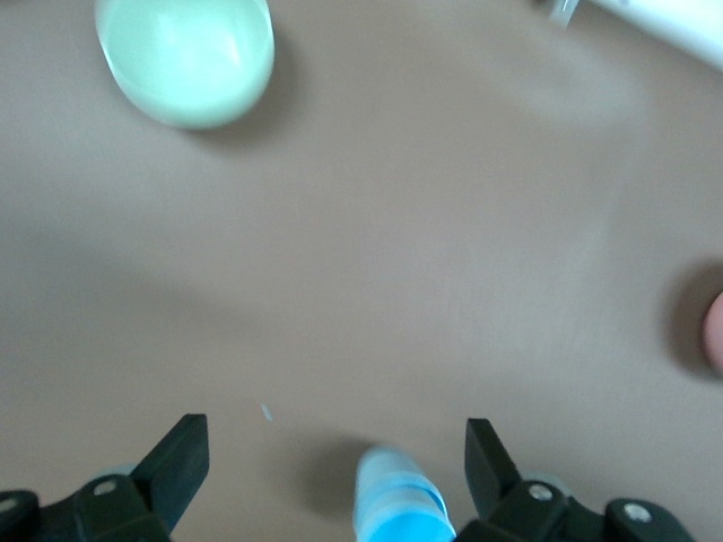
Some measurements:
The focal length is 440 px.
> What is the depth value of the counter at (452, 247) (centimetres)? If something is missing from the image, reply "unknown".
43.7 cm
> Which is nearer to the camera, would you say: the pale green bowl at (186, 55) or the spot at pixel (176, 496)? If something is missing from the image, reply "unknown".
the spot at pixel (176, 496)
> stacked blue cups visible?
yes
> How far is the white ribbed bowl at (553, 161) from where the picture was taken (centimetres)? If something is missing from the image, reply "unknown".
unknown
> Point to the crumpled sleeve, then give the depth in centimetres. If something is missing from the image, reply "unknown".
unknown
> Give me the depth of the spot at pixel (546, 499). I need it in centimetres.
10.1 cm
